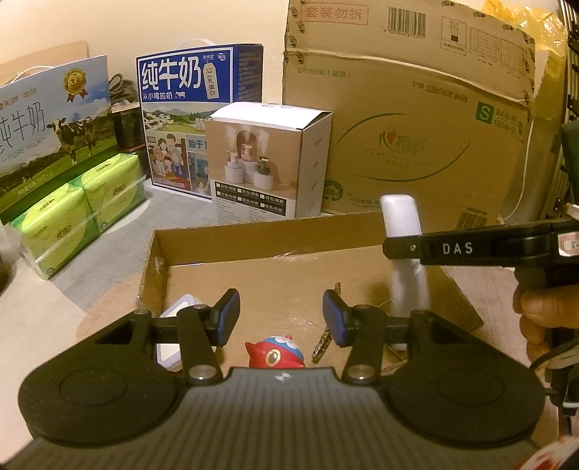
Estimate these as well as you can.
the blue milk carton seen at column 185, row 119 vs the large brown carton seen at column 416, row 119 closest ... The large brown carton.
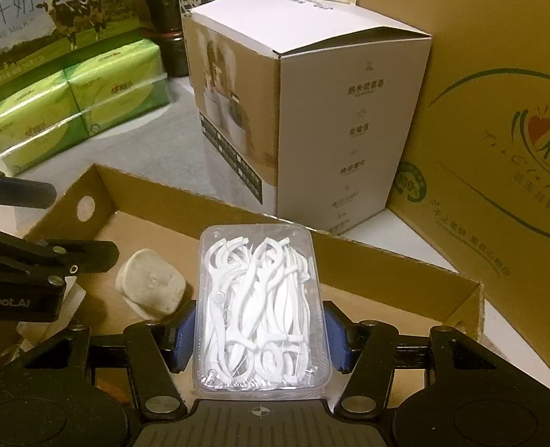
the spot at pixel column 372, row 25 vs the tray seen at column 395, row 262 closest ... The spot at pixel column 372, row 25.
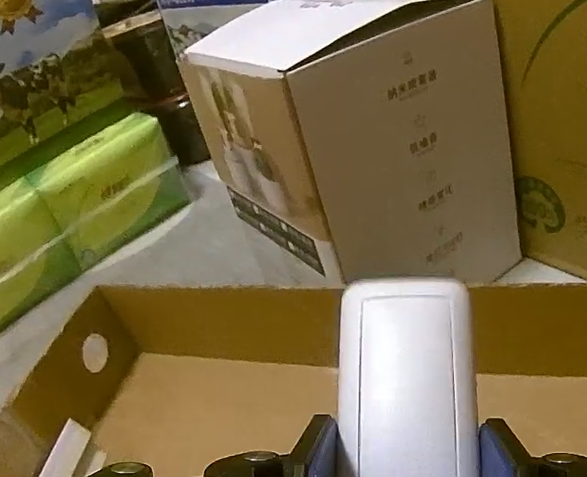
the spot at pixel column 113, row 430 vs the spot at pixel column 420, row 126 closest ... The spot at pixel column 420, row 126.
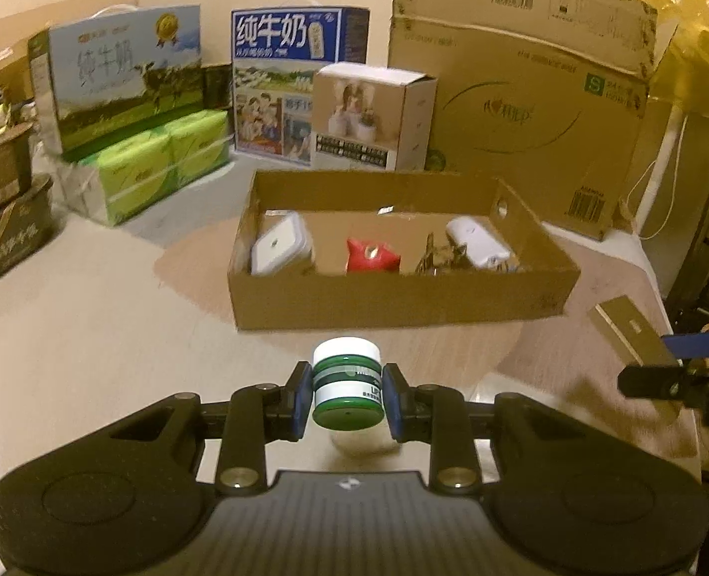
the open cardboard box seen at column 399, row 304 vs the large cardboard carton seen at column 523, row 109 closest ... The open cardboard box.
